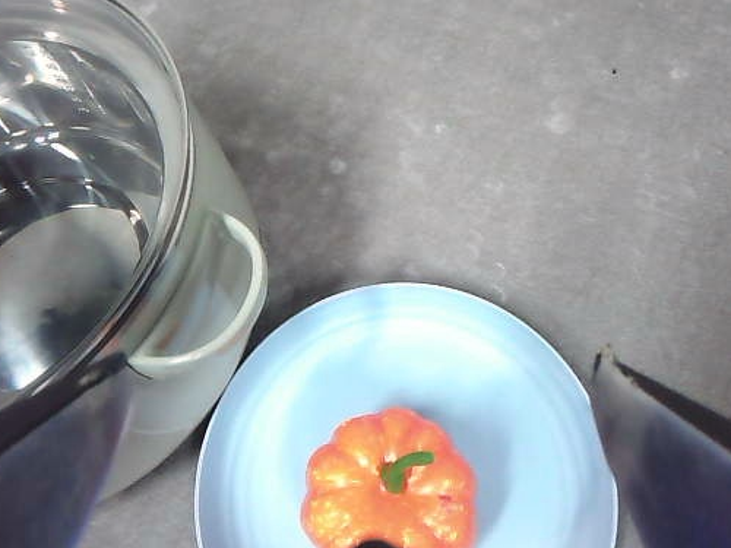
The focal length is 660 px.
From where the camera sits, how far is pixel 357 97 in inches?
17.58

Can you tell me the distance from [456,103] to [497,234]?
10.2 cm

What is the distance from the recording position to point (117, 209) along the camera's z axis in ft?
1.307

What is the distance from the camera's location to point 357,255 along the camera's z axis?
1.305ft

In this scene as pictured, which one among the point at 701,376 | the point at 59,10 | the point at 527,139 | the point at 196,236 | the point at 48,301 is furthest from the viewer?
the point at 527,139

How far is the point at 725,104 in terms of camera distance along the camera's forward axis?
41.6cm

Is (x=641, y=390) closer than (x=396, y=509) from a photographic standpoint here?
Yes

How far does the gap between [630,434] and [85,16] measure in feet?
0.997

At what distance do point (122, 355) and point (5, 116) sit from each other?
0.195 metres

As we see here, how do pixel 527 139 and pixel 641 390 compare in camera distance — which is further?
pixel 527 139

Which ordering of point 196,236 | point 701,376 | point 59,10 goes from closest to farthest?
point 196,236
point 59,10
point 701,376

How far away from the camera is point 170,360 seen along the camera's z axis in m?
0.253

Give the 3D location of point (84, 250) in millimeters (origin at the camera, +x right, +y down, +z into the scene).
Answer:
(-166, -14, 390)

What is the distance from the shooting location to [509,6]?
466 mm

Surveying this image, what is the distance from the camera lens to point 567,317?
1.216 feet

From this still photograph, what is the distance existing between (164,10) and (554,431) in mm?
407

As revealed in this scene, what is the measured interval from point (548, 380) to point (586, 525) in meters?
0.069

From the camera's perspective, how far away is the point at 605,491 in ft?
1.030

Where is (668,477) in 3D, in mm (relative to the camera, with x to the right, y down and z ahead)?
(48, 32, 106)

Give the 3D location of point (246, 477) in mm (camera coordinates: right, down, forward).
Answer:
(-61, 105, 346)

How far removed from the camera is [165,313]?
0.854 ft

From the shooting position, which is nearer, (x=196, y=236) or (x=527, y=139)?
(x=196, y=236)

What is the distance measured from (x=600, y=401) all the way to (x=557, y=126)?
0.326 m
